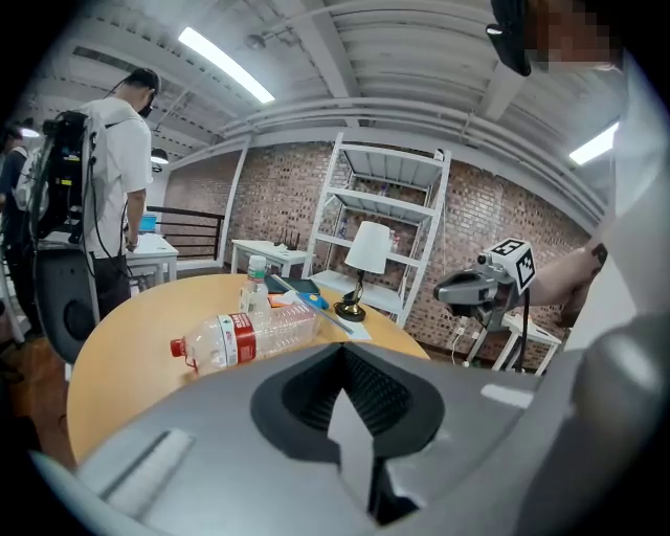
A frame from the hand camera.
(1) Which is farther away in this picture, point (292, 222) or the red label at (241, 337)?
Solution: point (292, 222)
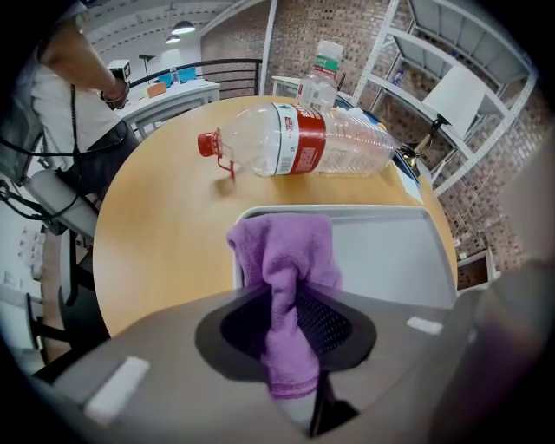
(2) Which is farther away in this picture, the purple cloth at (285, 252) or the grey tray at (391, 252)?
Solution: the grey tray
